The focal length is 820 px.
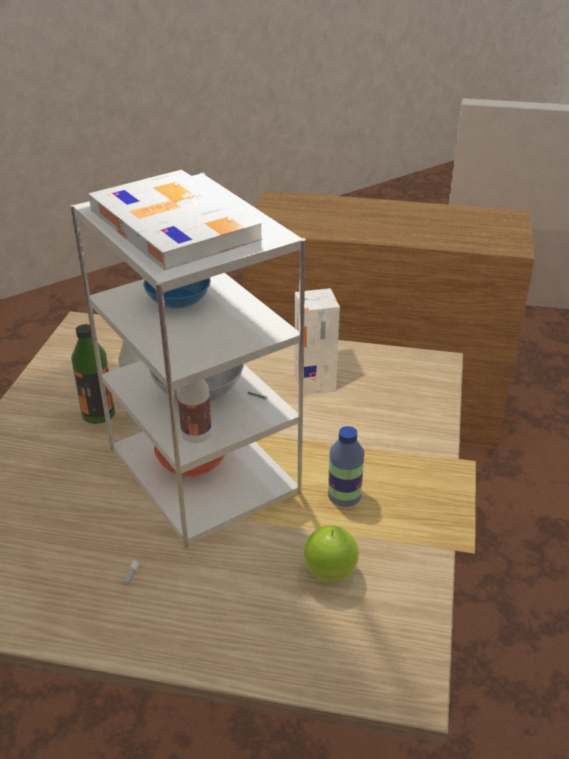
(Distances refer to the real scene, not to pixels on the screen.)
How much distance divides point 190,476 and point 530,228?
62.95 inches

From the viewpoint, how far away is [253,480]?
4.614 ft

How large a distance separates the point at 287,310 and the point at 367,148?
2.192 m

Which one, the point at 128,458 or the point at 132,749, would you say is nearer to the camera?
the point at 128,458

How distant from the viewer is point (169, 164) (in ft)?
12.573

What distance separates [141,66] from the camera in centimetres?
351.7

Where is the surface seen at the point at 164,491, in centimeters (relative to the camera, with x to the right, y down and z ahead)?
(-20.3, 19.0, 138.5)

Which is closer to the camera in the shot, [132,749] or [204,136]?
[132,749]

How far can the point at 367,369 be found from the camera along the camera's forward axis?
1.698 meters

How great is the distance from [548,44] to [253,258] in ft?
15.226

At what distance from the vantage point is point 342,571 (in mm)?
1208

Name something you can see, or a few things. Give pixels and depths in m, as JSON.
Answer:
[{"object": "box", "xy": [318, 341], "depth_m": 1.560}]

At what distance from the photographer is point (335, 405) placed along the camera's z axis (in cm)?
159.9

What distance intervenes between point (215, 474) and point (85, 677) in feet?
1.336

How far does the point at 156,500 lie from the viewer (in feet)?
4.486

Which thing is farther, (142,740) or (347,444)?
(142,740)

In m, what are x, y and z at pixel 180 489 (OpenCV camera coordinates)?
(-0.156, 0.165, 1.226)

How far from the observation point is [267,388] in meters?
1.362
